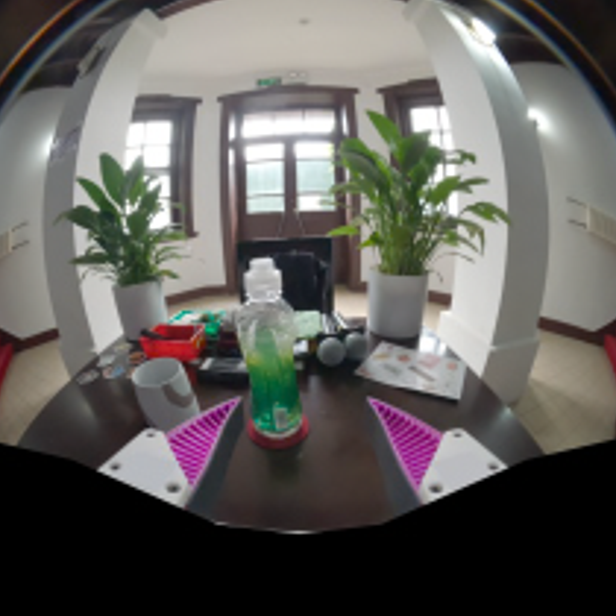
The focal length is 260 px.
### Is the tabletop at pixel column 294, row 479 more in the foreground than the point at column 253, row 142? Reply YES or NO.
YES

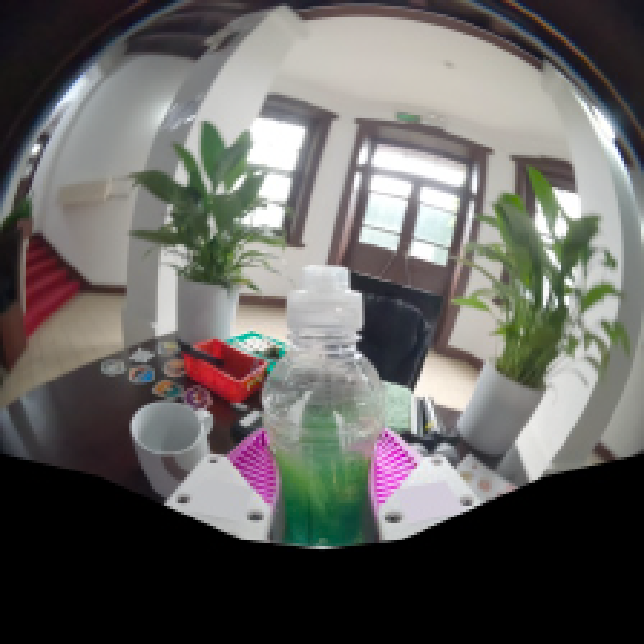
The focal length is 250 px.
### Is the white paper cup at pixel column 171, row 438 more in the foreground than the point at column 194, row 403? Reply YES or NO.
YES

